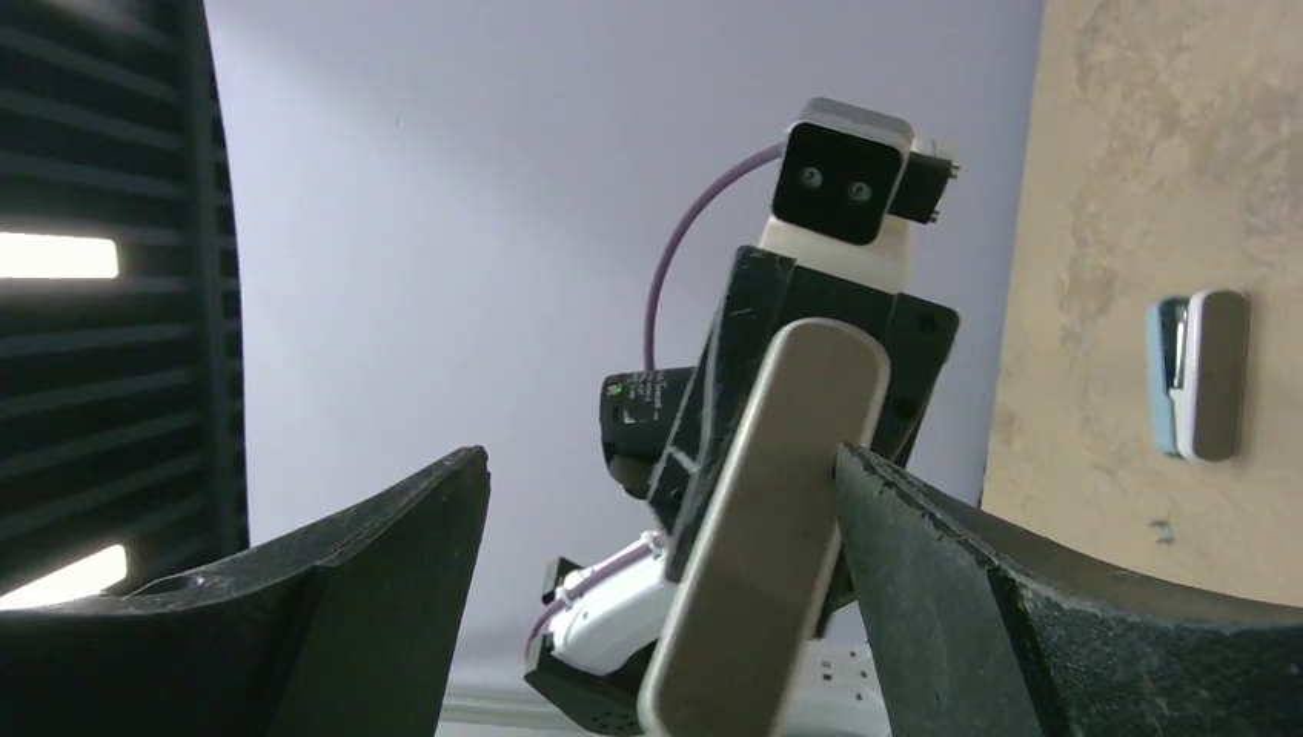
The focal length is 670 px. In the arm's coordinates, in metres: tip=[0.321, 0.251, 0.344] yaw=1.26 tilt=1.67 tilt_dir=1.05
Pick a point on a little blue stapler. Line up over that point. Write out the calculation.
Little blue stapler: at (1196, 326)
Where the gripper would land: right of the image
Error right in the image ≈ 0.265 m (as if seen from straight overhead; perspective puts the point's pixel left of the landing spot)
Error up in the image ≈ 0.094 m
Image right, in the arm's axes = (cos(yaw), sin(yaw)) = (cos(1.26), sin(1.26)) = (0.306, 0.952)
Image up, in the arm's axes = (-sin(yaw), cos(yaw)) = (-0.952, 0.306)
Move = error right × image right + error up × image up = 0.265 × (0.306, 0.952) + 0.094 × (-0.952, 0.306) = (-0.008, 0.281) m
Goal = tip + move = (0.321, 0.251) + (-0.008, 0.281) = (0.313, 0.532) m
Length of the move = √((-0.008)² + 0.281²) = 0.281 m
Lined up to begin with (within 0.02 m)? 0.281 ≥ 0.02, so no
